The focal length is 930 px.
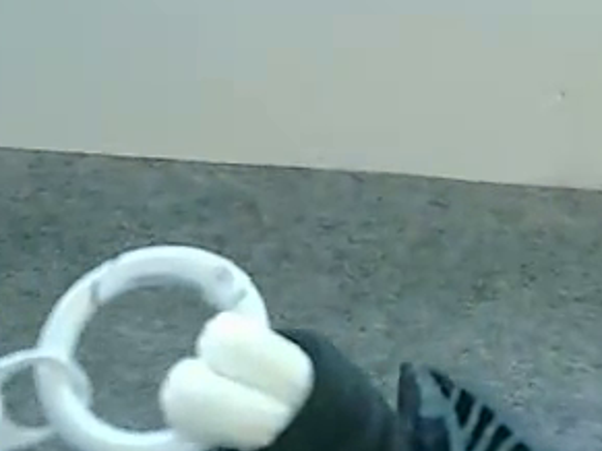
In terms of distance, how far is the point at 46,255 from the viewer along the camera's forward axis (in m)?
0.47

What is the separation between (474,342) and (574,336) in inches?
2.07

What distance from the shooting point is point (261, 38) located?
49.3 cm

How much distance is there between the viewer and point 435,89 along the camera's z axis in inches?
20.53

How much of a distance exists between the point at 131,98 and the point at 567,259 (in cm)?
25.3

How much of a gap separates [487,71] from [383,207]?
9.7 cm

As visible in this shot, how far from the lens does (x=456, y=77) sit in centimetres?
51.7

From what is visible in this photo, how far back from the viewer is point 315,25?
0.49 meters

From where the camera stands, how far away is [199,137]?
0.53m

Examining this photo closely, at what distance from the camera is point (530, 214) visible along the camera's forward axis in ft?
1.76

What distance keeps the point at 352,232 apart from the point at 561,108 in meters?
0.15

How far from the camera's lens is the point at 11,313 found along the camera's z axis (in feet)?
1.41

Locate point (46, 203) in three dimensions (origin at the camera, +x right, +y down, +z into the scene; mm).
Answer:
(-128, -11, 498)

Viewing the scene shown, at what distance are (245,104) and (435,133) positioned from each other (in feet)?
0.36

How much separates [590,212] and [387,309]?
169 millimetres

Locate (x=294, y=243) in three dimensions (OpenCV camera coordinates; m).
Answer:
(-0.003, 0.009, 0.492)

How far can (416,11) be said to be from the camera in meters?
0.49

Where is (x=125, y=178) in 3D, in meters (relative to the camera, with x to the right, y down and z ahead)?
(-0.094, -0.025, 0.524)
